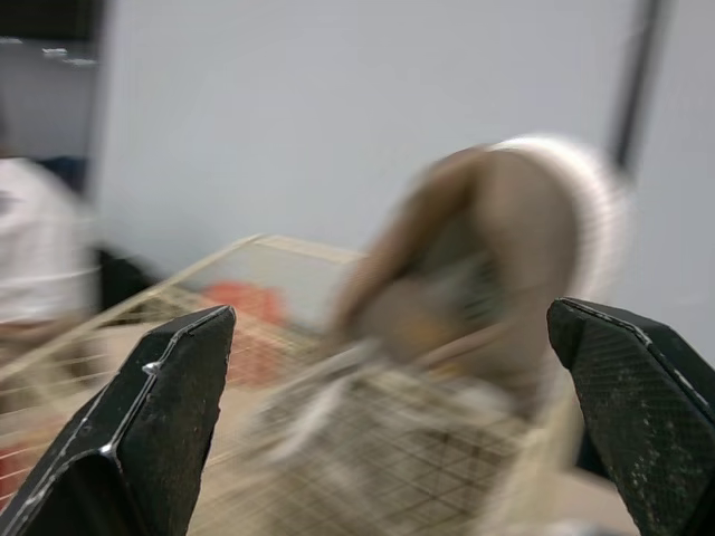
[request] Work out how far the spot at pixel (668,500) is from the camera's viewpoint.
[reply] 6.4 cm
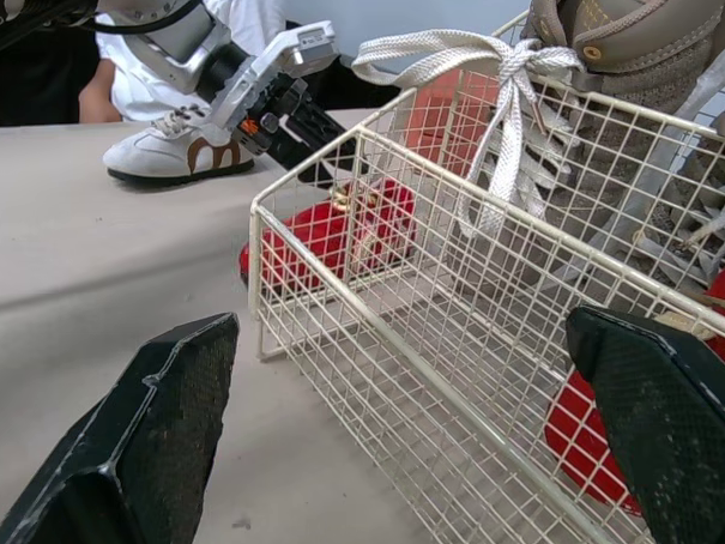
[request] Work out how far the spot at pixel (59,352) is from the camera's viewpoint.
[reply] 27.4 cm
